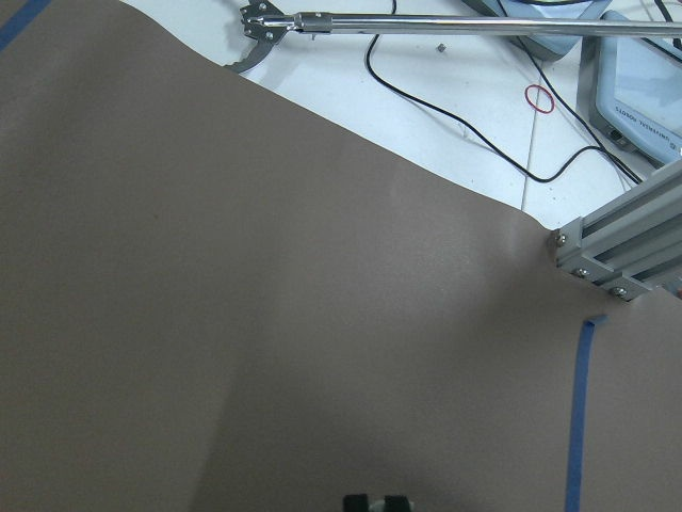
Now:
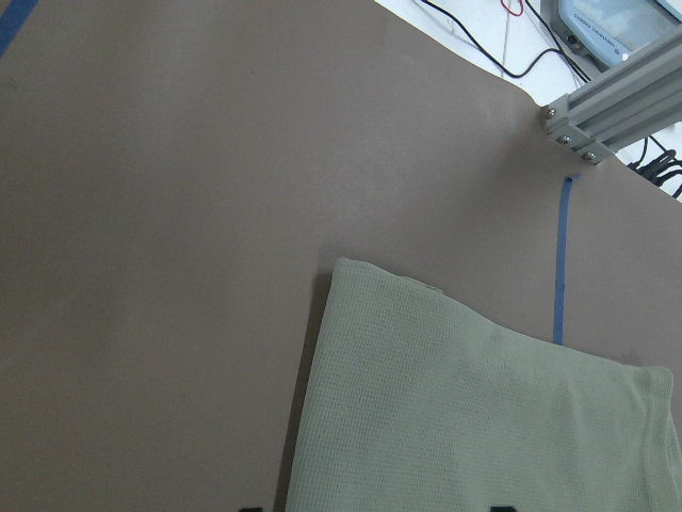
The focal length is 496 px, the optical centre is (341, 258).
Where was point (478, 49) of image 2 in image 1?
[497, 153]
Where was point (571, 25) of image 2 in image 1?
[613, 119]
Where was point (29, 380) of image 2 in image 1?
out of view
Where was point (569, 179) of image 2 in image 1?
[590, 324]
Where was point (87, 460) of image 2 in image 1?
out of view
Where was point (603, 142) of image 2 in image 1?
[634, 276]
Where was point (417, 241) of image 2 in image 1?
[359, 424]
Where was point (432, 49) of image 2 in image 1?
[404, 172]
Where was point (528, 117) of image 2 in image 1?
[532, 246]
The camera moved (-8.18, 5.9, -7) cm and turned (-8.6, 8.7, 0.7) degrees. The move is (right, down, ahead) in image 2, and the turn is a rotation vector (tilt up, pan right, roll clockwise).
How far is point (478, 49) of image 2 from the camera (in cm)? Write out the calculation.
Match in image 1: (497, 153)
Lens distortion: small
Corrected for the turn = (497, 153) rotated by (8.6, -8.7, -0.7) degrees = (421, 76)
Parallax in x = 421 - 478 = -57 px
Pixels from centre = 421 - 341 = 80 px
Depth = (focal length * move right - pixels from centre * move ahead) / parallax = (496 * (-8.18) - 80 * (-7)) / (-57) = (-4057.28 - (-560)) / (-57) = -3497.28 / (-57) = 61.4 cm
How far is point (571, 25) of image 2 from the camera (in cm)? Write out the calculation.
Match in image 1: (613, 119)
Lens distortion: small
Corrected for the turn = (613, 119) rotated by (8.6, -8.7, -0.7) degrees = (531, 44)
Parallax in x = 531 - 571 = -40 px
Pixels from centre = 531 - 341 = 190 px
Depth = (focal length * move right - pixels from centre * move ahead) / parallax = (496 * (-8.18) - 190 * (-7)) / (-40) = (-4057.28 - (-1330)) / (-40) = -2727.28 / (-40) = 68.2 cm
